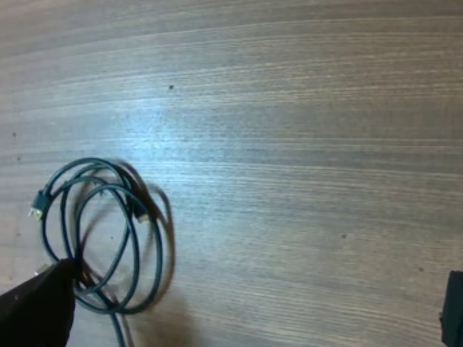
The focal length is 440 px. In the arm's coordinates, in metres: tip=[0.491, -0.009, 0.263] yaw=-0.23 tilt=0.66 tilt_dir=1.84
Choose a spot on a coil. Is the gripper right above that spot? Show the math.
Coil: at (110, 233)
Where the gripper would land: (385, 219)
Error right in the picture ≈ -0.279 m
Error up in the picture ≈ -0.022 m
Picture right, in the arm's axes = (cos(yaw), sin(yaw)) = (cos(-0.23), sin(-0.23)) = (0.974, -0.228)
Picture up, in the arm's axes = (-sin(yaw), cos(yaw)) = (0.228, 0.974)
Move = error right × picture right + error up × picture up = -0.279 × (0.974, -0.228) + (-0.022) × (0.228, 0.974) = (-0.277, 0.042) m
New position = tip + move = (0.491, -0.009) + (-0.277, 0.042) = (0.214, 0.033) m
Distance to move = √((-0.277)² + 0.042²) = 0.280 m
Lined up (within 0.02 m)? 0.280 ≥ 0.02, so no
